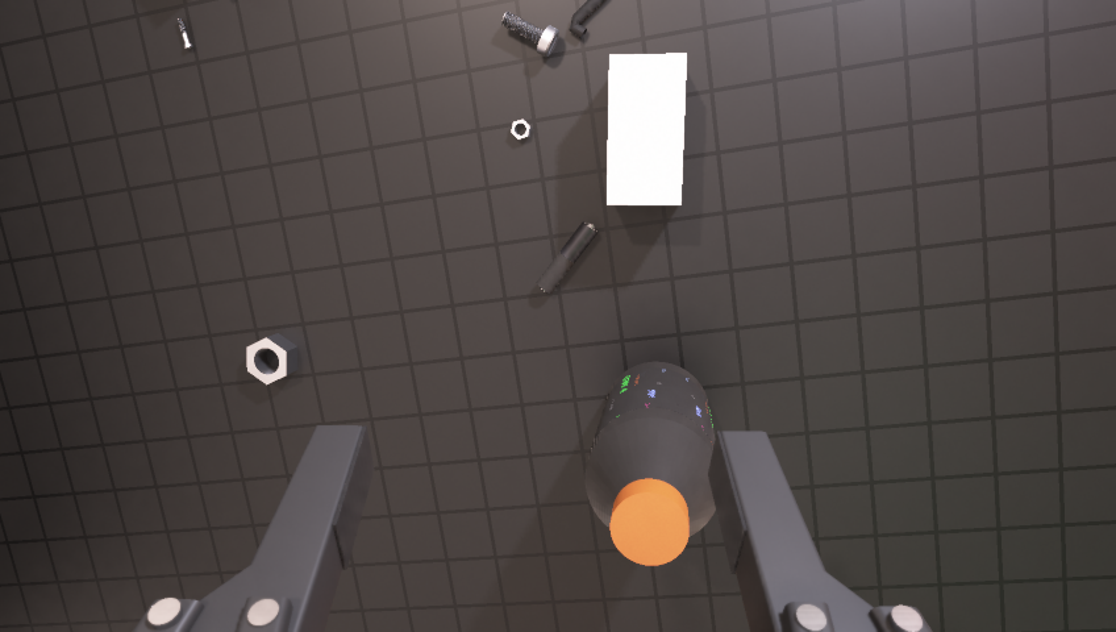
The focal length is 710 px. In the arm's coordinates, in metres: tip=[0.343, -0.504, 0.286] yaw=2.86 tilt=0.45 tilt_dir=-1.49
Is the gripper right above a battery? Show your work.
Battery: pixel (567, 257)
Going straight down, the gripper lands at: (622, 284)
Offset right in the image: about -0.030 m
Offset up in the image: about 0.016 m
Image right, in the arm's axes = (cos(yaw), sin(yaw)) = (cos(2.86), sin(2.86)) = (-0.961, 0.278)
Image up, in the arm's axes = (-sin(yaw), cos(yaw)) = (-0.278, -0.961)
Move = offset right * image right + offset up * image up = -0.030 * (-0.961, 0.278) + 0.016 * (-0.278, -0.961) = (0.024, -0.024) m
Target = tip + move = (0.343, -0.504) + (0.024, -0.024) = (0.367, -0.528) m
Length of the move = sqrt(0.024^2 + (-0.024)^2) = 0.034 m
Lined up (within 0.02 m)? 0.034 >= 0.02, so no
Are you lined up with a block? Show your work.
Block: pixel (645, 129)
Going straight down, the gripper lands at: (622, 284)
Offset right in the image: about 0.012 m
Offset up in the image: about 0.082 m
Image right, in the arm's axes = (cos(yaw), sin(yaw)) = (cos(2.86), sin(2.86)) = (-0.961, 0.278)
Image up, in the arm's axes = (-sin(yaw), cos(yaw)) = (-0.278, -0.961)
Move = offset right * image right + offset up * image up = 0.012 * (-0.961, 0.278) + 0.082 * (-0.278, -0.961) = (-0.034, -0.075) m
Target = tip + move = (0.343, -0.504) + (-0.034, -0.075) = (0.309, -0.579) m
Length of the move = sqrt((-0.034)^2 + (-0.075)^2) = 0.082 m
Lined up (within 0.02 m)? 0.082 >= 0.02, so no
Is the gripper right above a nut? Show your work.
Nut: pixel (515, 127)
Going straight down, the gripper lands at: (622, 284)
Offset right in the image: about -0.061 m
Offset up in the image: about 0.085 m
Image right, in the arm's axes = (cos(yaw), sin(yaw)) = (cos(2.86), sin(2.86)) = (-0.961, 0.278)
Image up, in the arm's axes = (-sin(yaw), cos(yaw)) = (-0.278, -0.961)
Move = offset right * image right + offset up * image up = -0.061 * (-0.961, 0.278) + 0.085 * (-0.278, -0.961) = (0.035, -0.099) m
Target = tip + move = (0.343, -0.504) + (0.035, -0.099) = (0.378, -0.603) m
Length of the move = sqrt(0.035^2 + (-0.099)^2) = 0.105 m
Lined up (within 0.02 m)? 0.105 >= 0.02, so no
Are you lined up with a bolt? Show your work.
Bolt: pixel (533, 33)
Going straight down, the gripper lands at: (622, 284)
Offset right in the image: about -0.050 m
Offset up in the image: about 0.133 m
Image right, in the arm's axes = (cos(yaw), sin(yaw)) = (cos(2.86), sin(2.86)) = (-0.961, 0.278)
Image up, in the arm's axes = (-sin(yaw), cos(yaw)) = (-0.278, -0.961)
Move = offset right * image right + offset up * image up = -0.050 * (-0.961, 0.278) + 0.133 * (-0.278, -0.961) = (0.011, -0.142) m
Target = tip + move = (0.343, -0.504) + (0.011, -0.142) = (0.354, -0.646) m
Length of the move = sqrt(0.011^2 + (-0.142)^2) = 0.142 m
Lined up (within 0.02 m)? 0.142 >= 0.02, so no
